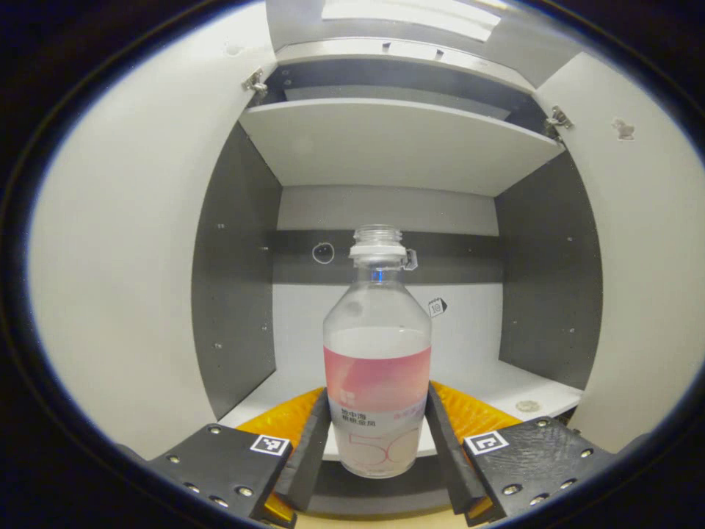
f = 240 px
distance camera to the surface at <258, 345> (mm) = 350
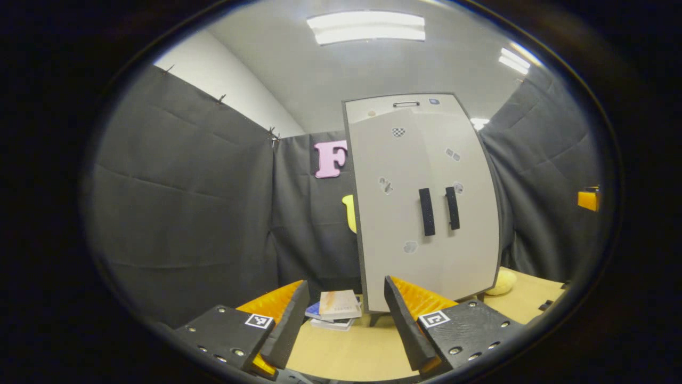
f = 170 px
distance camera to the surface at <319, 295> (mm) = 973
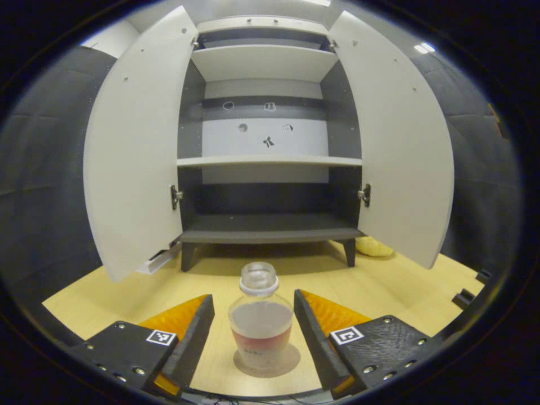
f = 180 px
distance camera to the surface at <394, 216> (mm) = 298
